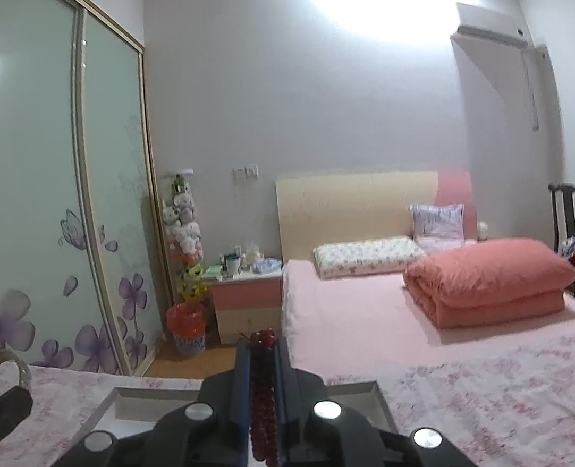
The spot at pixel (208, 319) has a depth from the camera of 2.1 meters.
From the lens, the spot at pixel (17, 256) is about 0.9 meters away.
Between the spot at pixel (98, 227) and the spot at pixel (88, 376), the greater distance from the camera belongs to the spot at pixel (98, 227).
The distance between the camera and the spot at pixel (408, 152) comes out to 2.2 meters.
Between the spot at pixel (32, 282) and the spot at pixel (187, 255), the one lying at greater depth is the spot at pixel (187, 255).
